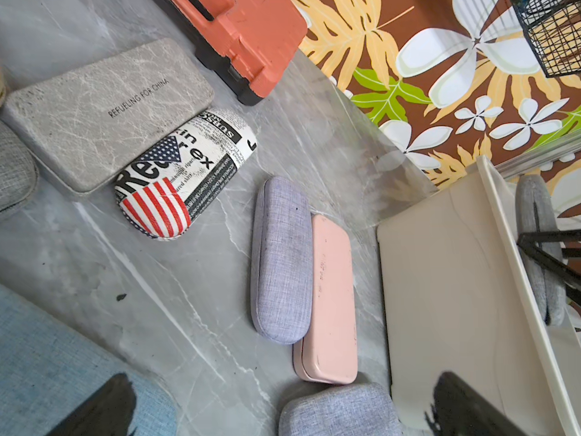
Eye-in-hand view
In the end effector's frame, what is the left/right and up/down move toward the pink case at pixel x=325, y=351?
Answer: 4.1 centimeters to the right, then 14.6 centimeters down
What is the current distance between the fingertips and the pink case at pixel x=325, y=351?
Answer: approximately 20.7 centimeters
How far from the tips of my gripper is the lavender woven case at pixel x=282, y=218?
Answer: approximately 21.2 centimeters
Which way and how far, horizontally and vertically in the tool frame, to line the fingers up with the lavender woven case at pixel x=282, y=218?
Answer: 0.1 centimeters to the right, then 4.8 centimeters down
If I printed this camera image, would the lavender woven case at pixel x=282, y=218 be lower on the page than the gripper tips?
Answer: no
